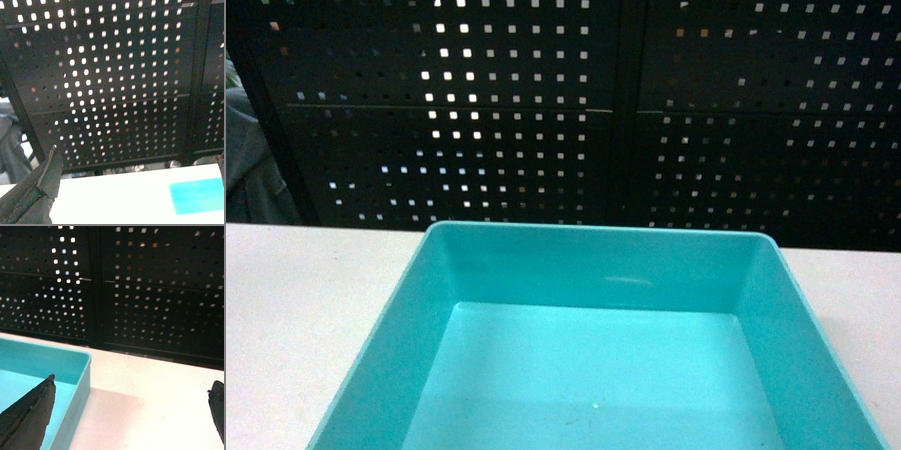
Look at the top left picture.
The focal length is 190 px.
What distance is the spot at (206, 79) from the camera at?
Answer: 63.4 cm
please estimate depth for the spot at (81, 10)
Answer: 52.3 cm
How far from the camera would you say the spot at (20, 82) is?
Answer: 62.7 cm
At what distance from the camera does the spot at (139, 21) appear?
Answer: 53.7 cm
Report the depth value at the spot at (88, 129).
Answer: 69.3 cm
